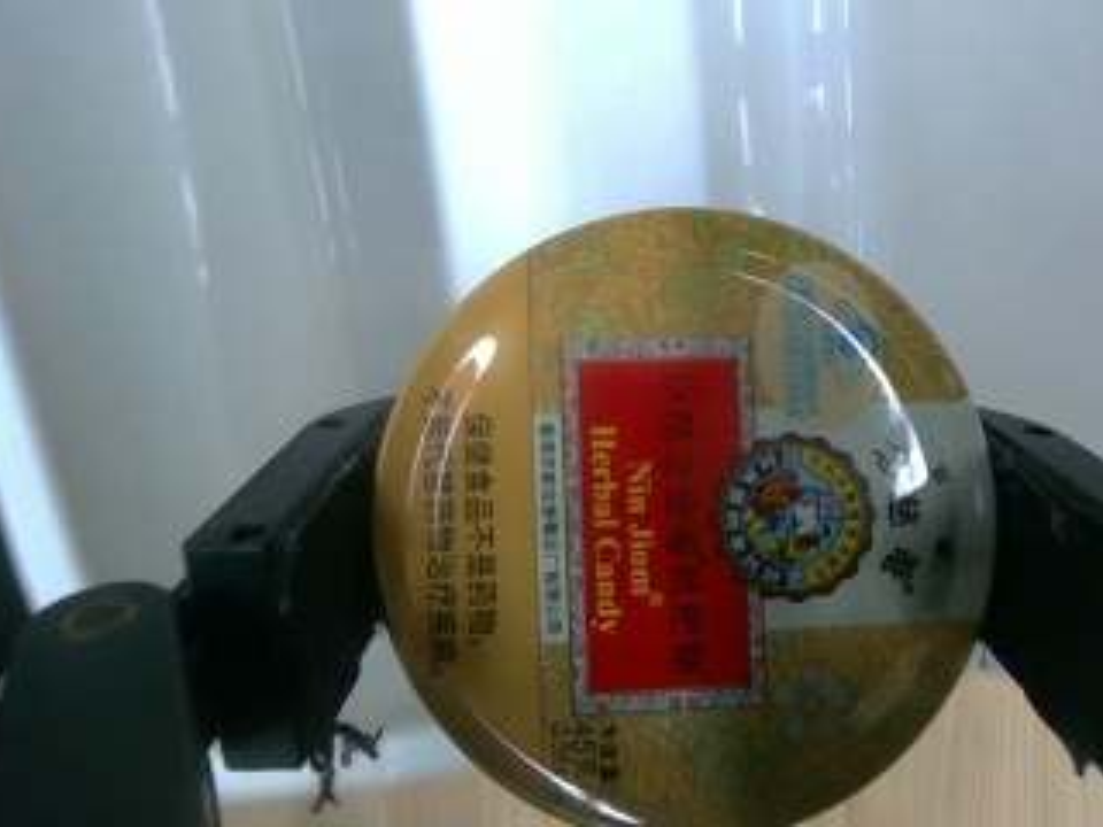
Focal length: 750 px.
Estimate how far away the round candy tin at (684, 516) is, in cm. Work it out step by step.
True size ≈ 6.8 cm
Endpoints: (377, 516), (990, 516)
Size in pixels = 990 − 377 = 613 px
Distance from the camera = focal length × true size / size in pixels = 750 × 6.8 / 613 = 8.3 cm
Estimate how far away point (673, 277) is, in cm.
7.9
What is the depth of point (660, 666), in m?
0.081
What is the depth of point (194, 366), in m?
0.214
